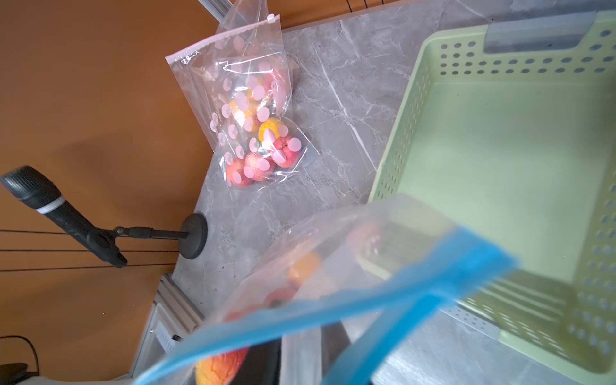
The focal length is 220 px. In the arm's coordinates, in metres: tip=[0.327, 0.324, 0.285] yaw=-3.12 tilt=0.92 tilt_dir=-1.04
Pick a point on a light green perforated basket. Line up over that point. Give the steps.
Light green perforated basket: at (499, 150)
Where the gripper would land: (404, 277)
Gap right in the image ≈ 0.133 m
Gap up in the image ≈ 0.148 m
Image right, in the arm's axes = (cos(yaw), sin(yaw)) = (cos(-3.12), sin(-3.12)) = (-1.000, -0.022)
Image up, in the arm's axes = (-sin(yaw), cos(yaw)) = (0.022, -1.000)
Move = gap right · image right + gap up · image up = 0.133 · (-1.000, -0.022) + 0.148 · (0.022, -1.000) = (-0.130, -0.151) m
Goal = tip + move = (0.327, 0.324) + (-0.130, -0.151) = (0.197, 0.173) m
Distance to move = √((-0.130)² + (-0.151)²) = 0.199 m
Already lined up (within 0.02 m)? 0.199 ≥ 0.02, so no
